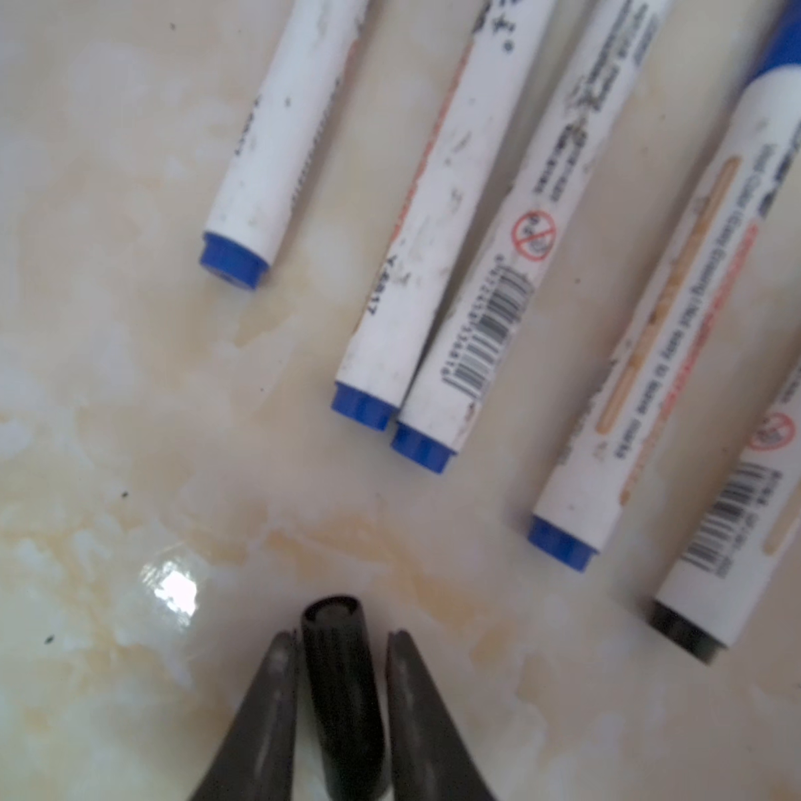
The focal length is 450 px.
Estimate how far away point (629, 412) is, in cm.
8.9
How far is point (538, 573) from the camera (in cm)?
10.1
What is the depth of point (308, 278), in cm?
9.6
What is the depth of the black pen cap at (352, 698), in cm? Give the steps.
Actual span ≈ 1.3 cm
Edge pixels: (313, 705), (377, 694)
Apparent span = √((377 − 313)² + (705 − 694)²) = 65 px
Depth = focal length × actual span / apparent span = 450 × 1.3 / 65 = 9.0 cm
